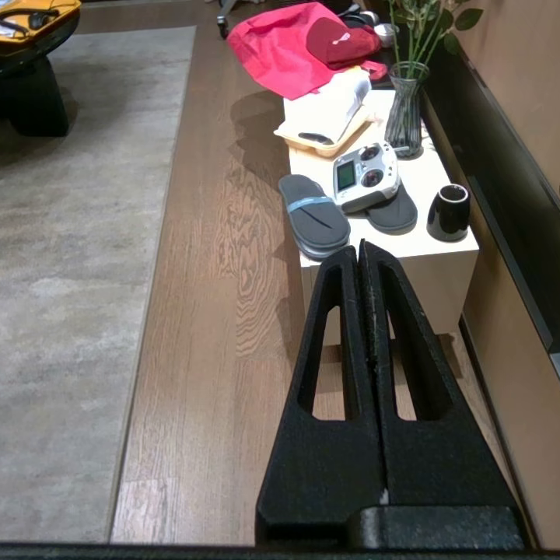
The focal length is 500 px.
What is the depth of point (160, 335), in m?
1.43
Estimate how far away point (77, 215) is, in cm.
180.9
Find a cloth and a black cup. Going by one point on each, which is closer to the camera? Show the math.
Cloth: at (266, 40), depth ~ 162.3 cm
Black cup: at (449, 207), depth ~ 105.2 cm
Depths: 105.2 < 162.3
Answer: black cup
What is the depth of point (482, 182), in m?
1.21
